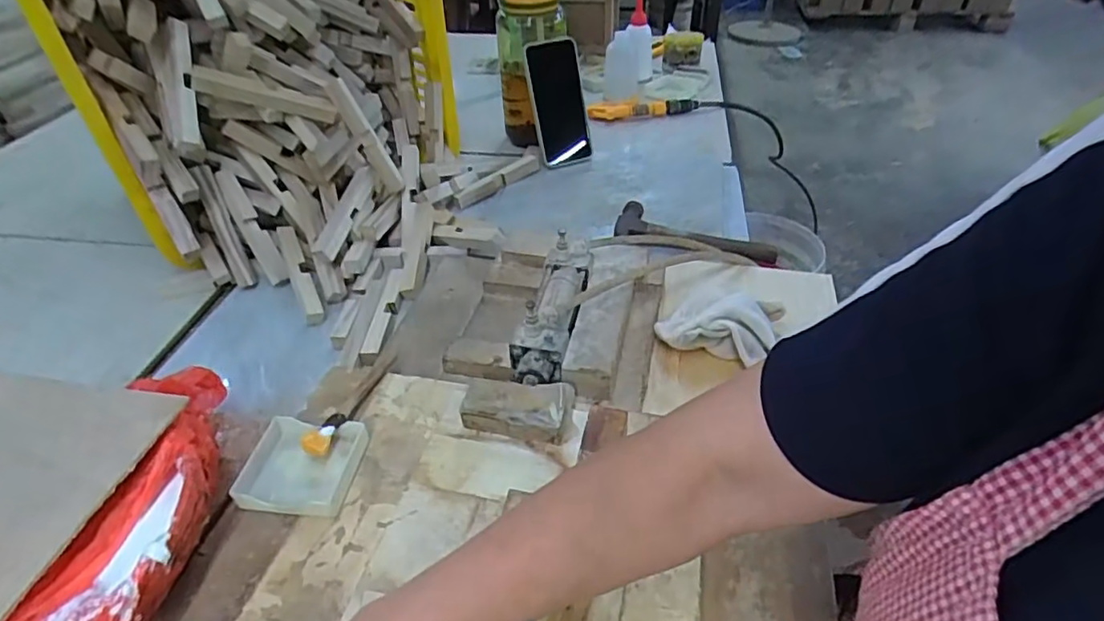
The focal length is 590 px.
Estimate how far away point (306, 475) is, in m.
0.43
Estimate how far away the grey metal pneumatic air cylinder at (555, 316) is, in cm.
52.6
